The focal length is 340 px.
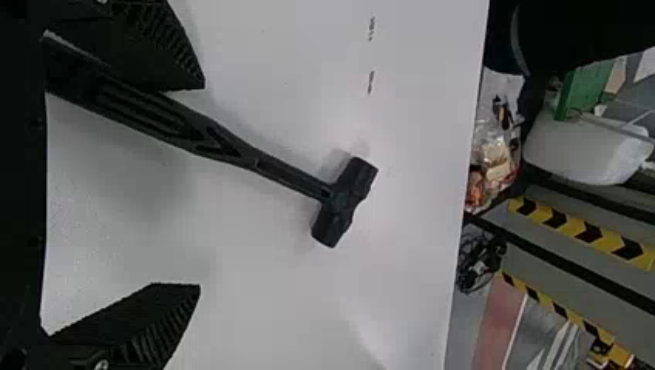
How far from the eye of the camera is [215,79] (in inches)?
7.19

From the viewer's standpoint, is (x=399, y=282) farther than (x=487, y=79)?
No

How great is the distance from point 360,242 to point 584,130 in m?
2.078

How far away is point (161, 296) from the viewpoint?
0.149 m

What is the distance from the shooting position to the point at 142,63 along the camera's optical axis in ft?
0.475

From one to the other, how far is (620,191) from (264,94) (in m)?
2.639

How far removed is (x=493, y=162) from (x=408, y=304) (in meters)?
1.625

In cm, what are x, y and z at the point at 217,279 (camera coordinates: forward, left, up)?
(23.2, 7.7, -6.7)

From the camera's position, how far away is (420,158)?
0.318 metres

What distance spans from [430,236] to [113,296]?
30.6 centimetres

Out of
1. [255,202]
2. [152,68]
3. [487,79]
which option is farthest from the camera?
[487,79]

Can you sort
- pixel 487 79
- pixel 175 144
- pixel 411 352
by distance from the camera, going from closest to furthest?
pixel 175 144 < pixel 411 352 < pixel 487 79

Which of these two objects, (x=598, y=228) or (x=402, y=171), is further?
(x=598, y=228)

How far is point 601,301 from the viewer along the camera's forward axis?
2.012m

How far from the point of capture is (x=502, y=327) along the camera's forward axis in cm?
334.3

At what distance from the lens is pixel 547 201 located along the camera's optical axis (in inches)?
87.32

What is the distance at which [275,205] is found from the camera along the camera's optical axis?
238 millimetres

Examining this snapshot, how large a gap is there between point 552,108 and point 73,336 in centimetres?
242.6

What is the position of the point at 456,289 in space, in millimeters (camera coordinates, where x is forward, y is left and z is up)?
(2342, -904, -743)

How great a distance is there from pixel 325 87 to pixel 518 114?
6.394 feet

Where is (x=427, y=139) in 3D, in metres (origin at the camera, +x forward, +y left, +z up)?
(0.312, -0.093, 0.041)

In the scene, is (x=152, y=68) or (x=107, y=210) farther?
(x=107, y=210)

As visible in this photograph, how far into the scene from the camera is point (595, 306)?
6.728ft
